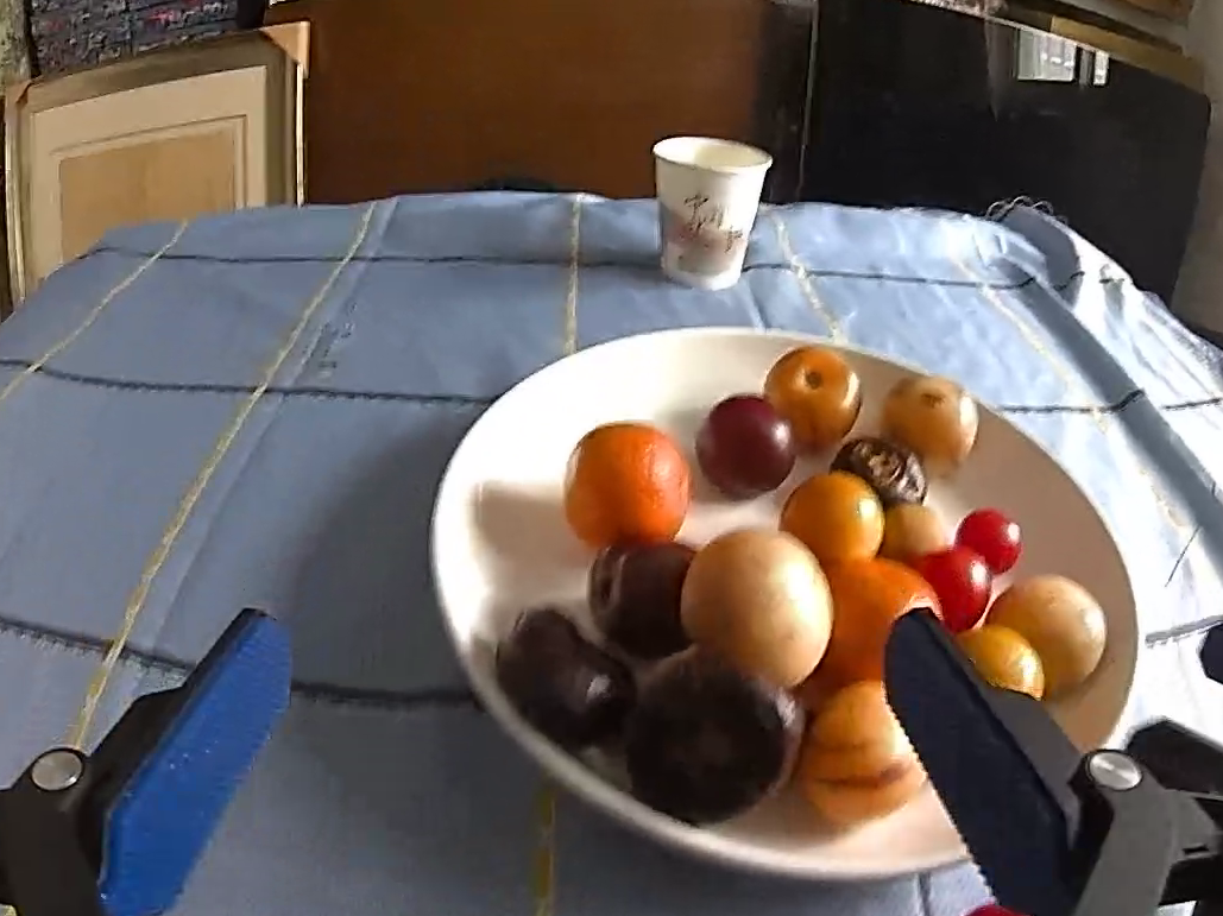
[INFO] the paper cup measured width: 2.4 inches
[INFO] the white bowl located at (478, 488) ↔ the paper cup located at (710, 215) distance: 10.0 inches
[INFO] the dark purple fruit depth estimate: 5.9 inches
